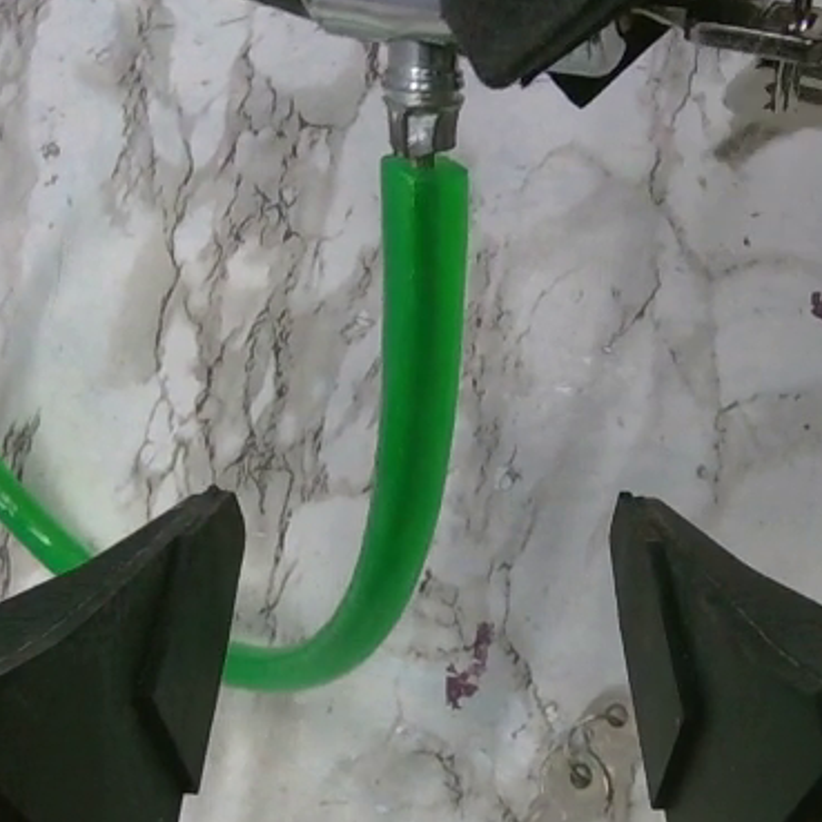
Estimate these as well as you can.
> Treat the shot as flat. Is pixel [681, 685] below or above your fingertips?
below
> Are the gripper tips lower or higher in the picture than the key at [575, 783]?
higher
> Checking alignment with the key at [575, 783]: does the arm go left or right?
right
